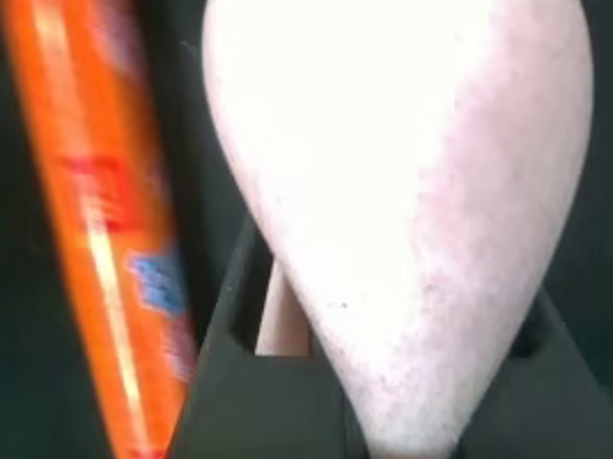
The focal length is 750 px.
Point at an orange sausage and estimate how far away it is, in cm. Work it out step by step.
Location: (74, 47)
Edges: (48, 205), (164, 176)
Apparent span = √((164 - 48)² + (205 - 176)²) = 120 px
True span ≈ 3.0 cm
Depth = focal length × true span / apparent span = 750 × 3.0 / 120 = 18.8 cm
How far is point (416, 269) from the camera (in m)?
0.075
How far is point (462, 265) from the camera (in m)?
0.076
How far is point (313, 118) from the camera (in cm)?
7.8
